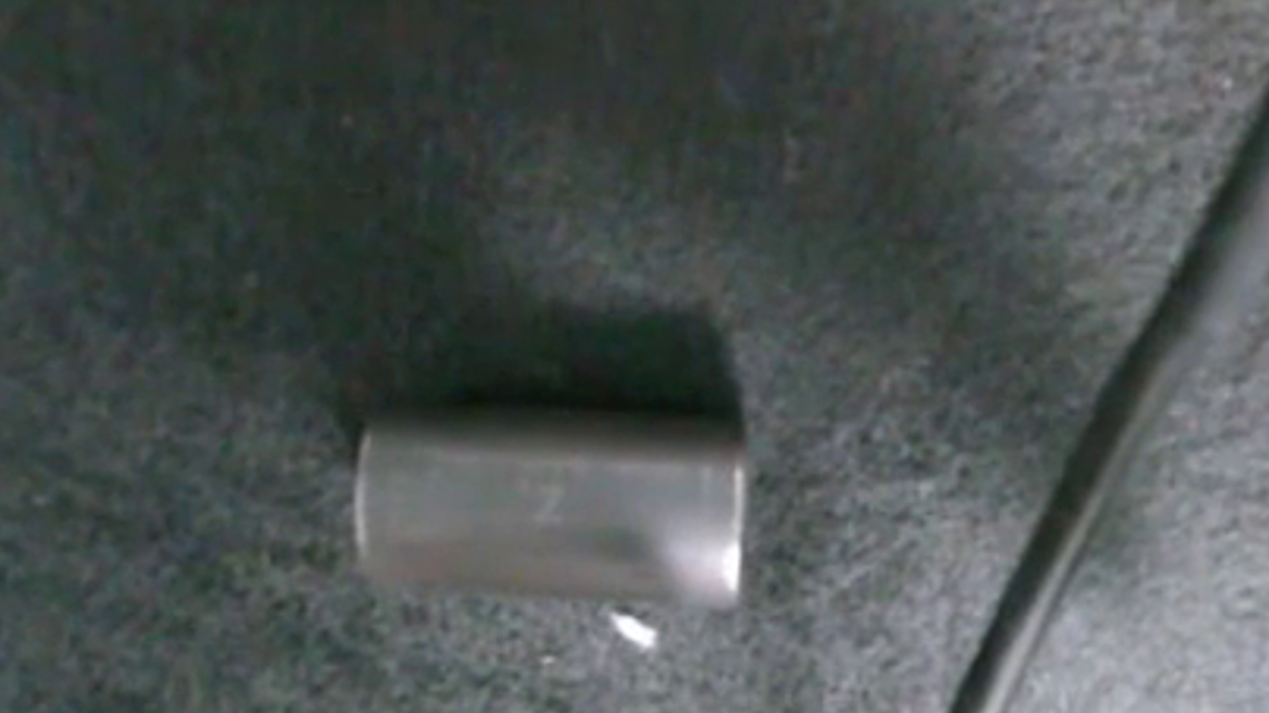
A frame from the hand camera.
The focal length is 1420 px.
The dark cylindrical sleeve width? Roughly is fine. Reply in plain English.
The true width of the dark cylindrical sleeve is 2cm.
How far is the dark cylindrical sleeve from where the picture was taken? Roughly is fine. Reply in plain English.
Relative to the camera, the dark cylindrical sleeve sits at a depth of 15cm.
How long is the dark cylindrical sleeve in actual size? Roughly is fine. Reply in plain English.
Physically, the dark cylindrical sleeve is about 4cm in length.
